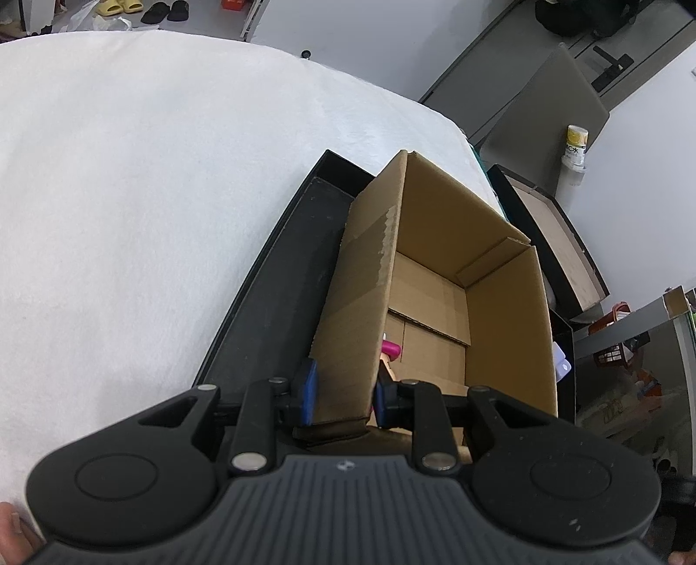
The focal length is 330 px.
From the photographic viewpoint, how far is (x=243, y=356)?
20.4 centimetres

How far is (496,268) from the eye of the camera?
0.284 m

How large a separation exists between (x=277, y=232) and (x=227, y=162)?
9.6 cm

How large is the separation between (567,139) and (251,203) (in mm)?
897

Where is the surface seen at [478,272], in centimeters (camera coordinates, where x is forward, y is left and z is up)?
(29.3, -12.8, 1.7)

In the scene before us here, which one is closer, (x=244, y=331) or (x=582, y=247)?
(x=244, y=331)

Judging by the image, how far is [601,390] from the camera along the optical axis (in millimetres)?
609

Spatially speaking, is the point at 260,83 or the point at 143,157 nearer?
the point at 143,157

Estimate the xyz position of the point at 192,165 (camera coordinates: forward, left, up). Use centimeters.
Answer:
(25.0, 13.5, 11.1)

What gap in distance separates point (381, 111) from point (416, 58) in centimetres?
119.1

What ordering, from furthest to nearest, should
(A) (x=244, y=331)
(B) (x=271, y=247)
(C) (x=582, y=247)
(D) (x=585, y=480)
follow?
(C) (x=582, y=247) > (B) (x=271, y=247) > (A) (x=244, y=331) > (D) (x=585, y=480)

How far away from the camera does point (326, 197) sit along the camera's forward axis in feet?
1.008

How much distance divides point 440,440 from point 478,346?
22.4 cm

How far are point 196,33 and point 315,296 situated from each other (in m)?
1.645

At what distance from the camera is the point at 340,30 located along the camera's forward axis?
42.68 inches

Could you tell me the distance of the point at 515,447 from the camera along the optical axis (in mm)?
58

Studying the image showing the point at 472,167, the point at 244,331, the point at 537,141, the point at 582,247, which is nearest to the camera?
the point at 244,331

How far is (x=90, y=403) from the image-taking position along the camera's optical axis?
14.2 cm

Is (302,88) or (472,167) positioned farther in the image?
(472,167)

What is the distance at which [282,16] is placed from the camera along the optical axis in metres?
0.983

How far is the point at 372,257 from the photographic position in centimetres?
17.4

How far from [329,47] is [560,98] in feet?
3.425

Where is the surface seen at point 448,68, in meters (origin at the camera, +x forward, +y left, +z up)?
(1.297, -0.523, 1.120)
